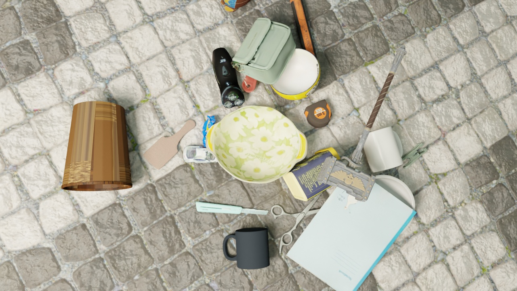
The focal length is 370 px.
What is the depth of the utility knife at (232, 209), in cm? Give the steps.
Edge pixels: (195, 205), (267, 214)
True span parallel to the image plane: about 16.4 cm
Span in the image = sqrt((267 - 195)^2 + (214 - 205)^2) = 73 px
Distance = focal length * true span / span in the image = 370 * 16.4 / 73 = 83.1 cm
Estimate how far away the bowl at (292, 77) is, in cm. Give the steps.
Edge pixels: (313, 54), (283, 98)
True span parallel to the image plane: about 12.1 cm
Span in the image = sqrt((313 - 283)^2 + (98 - 54)^2) = 53 px
Distance = focal length * true span / span in the image = 370 * 12.1 / 53 = 84.5 cm
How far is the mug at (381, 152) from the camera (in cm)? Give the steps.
Edge pixels: (377, 129), (388, 169)
True span parallel to the image plane: about 9.8 cm
Span in the image = sqrt((388 - 377)^2 + (169 - 129)^2) = 41 px
Distance = focal length * true span / span in the image = 370 * 9.8 / 41 = 88.4 cm
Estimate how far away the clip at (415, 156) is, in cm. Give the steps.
Edge pixels: (402, 167), (427, 147)
True span parallel to the image plane: about 7.7 cm
Span in the image = sqrt((427 - 402)^2 + (167 - 147)^2) = 32 px
Distance = focal length * true span / span in the image = 370 * 7.7 / 32 = 89.0 cm
